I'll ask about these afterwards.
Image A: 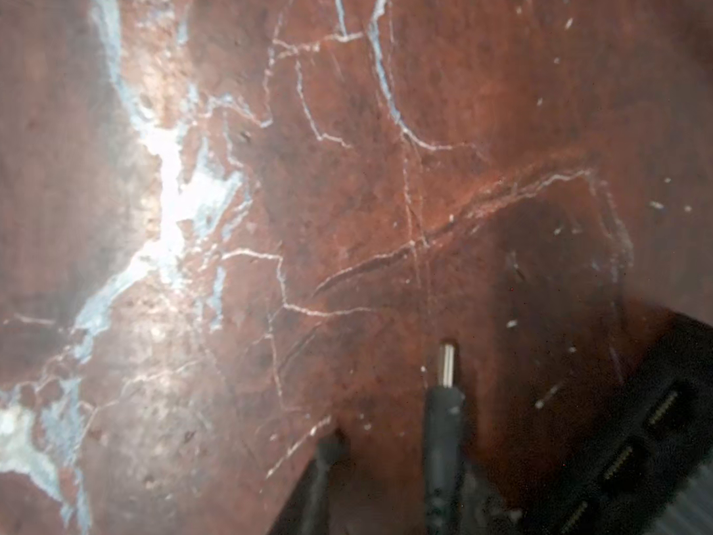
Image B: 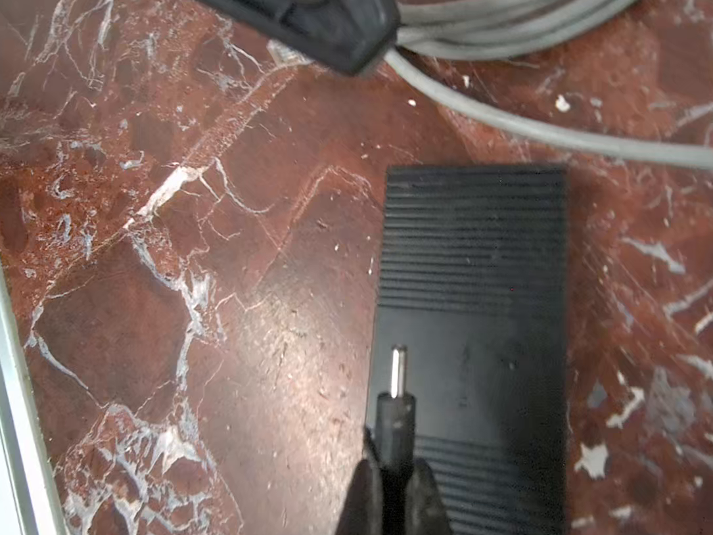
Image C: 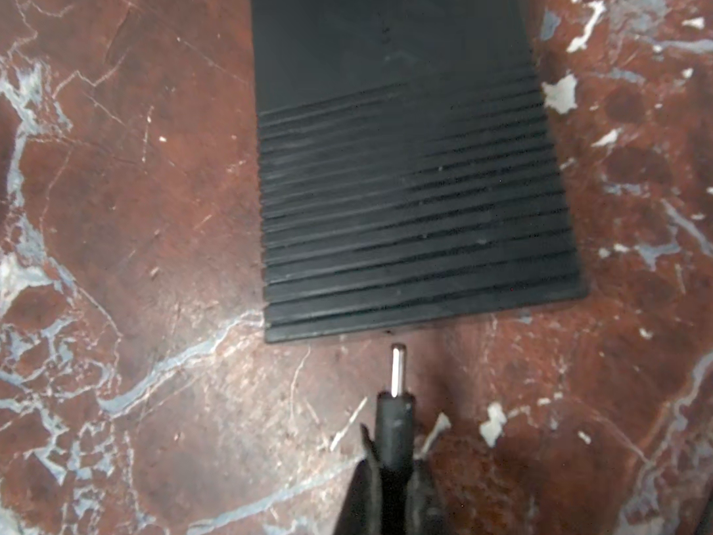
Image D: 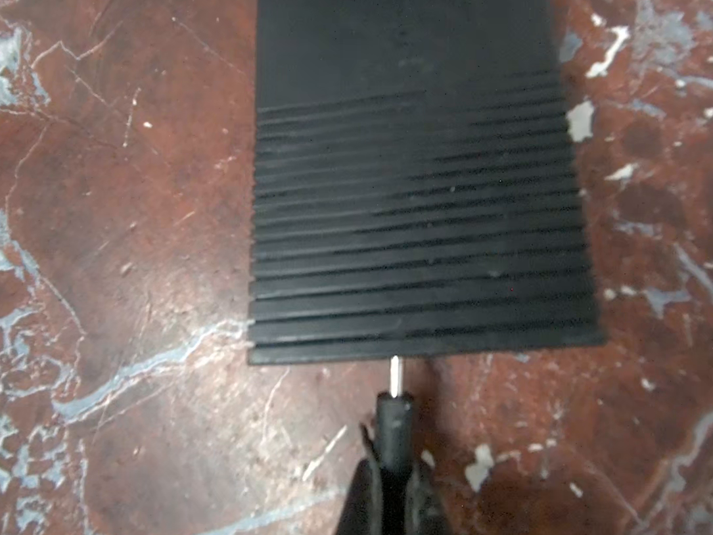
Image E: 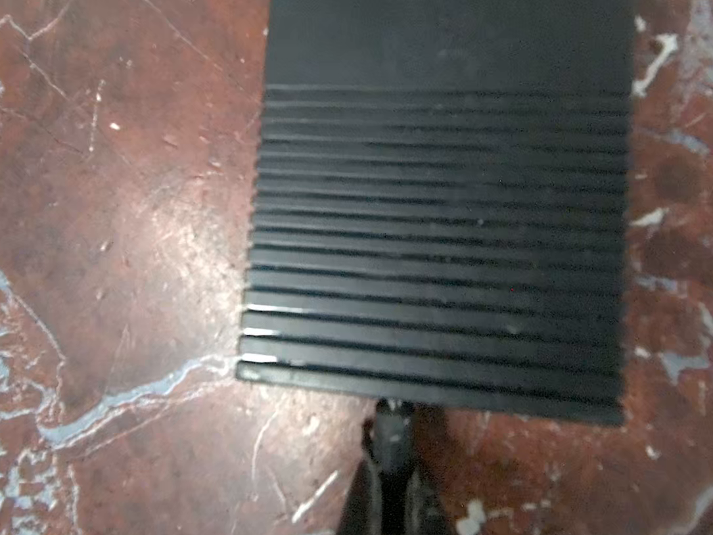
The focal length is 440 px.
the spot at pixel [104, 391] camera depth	121 millimetres
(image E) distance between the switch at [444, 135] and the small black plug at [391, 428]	55 millimetres
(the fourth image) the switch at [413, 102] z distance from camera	90 millimetres
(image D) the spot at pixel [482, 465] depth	102 millimetres
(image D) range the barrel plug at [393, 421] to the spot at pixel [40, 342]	102 millimetres
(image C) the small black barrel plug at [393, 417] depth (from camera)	93 millimetres
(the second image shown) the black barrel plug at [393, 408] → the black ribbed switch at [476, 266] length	75 millimetres
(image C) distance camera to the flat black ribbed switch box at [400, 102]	96 millimetres
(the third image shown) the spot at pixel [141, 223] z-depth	142 millimetres
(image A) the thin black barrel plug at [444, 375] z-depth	101 millimetres
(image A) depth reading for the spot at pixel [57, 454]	105 millimetres
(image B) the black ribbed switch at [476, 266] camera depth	152 millimetres
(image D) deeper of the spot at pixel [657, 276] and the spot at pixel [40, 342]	the spot at pixel [40, 342]
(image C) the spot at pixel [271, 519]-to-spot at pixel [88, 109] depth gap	35 millimetres
